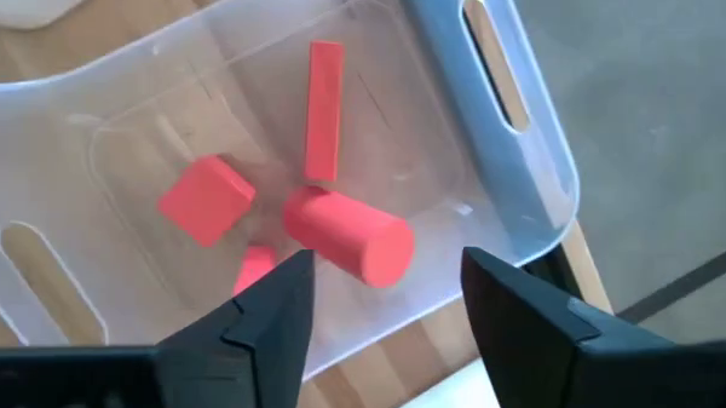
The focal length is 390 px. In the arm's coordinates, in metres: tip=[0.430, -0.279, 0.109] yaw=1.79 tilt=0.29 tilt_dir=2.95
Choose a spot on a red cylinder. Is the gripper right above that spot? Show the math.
Red cylinder: pixel (347, 235)
Spot straight below the gripper: (369, 235)
Error right in the image ≈ -0.007 m
Error up in the image ≈ -0.001 m
Image right, in the arm's axes = (cos(yaw), sin(yaw)) = (cos(1.79), sin(1.79)) = (-0.217, 0.976)
Image up, in the arm's axes = (-sin(yaw), cos(yaw)) = (-0.976, -0.217)
Move = error right × image right + error up × image up = -0.007 × (-0.217, 0.976) + (-0.001) × (-0.976, -0.217) = (0.002, -0.007) m
New position = tip + move = (0.430, -0.279) + (0.002, -0.007) = (0.432, -0.286) m
Length of the move = √(0.002² + (-0.007)²) = 0.007 m
Lined up (within 0.02 m)? 0.007 < 0.02, so yes
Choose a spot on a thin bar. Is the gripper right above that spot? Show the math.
Thin bar: pixel (322, 109)
Spot straight below the gripper: (369, 235)
Error right in the image ≈ -0.016 m
Error up in the image ≈ 0.052 m
Image right, in the arm's axes = (cos(yaw), sin(yaw)) = (cos(1.79), sin(1.79)) = (-0.217, 0.976)
Image up, in the arm's axes = (-sin(yaw), cos(yaw)) = (-0.976, -0.217)
Move = error right × image right + error up × image up = -0.016 × (-0.217, 0.976) + 0.052 × (-0.976, -0.217) = (-0.047, -0.027) m
New position = tip + move = (0.430, -0.279) + (-0.047, -0.027) = (0.383, -0.306) m
Length of the move = √((-0.047)² + (-0.027)²) = 0.054 m
Lined up (within 0.02 m)? 0.054 ≥ 0.02, so no
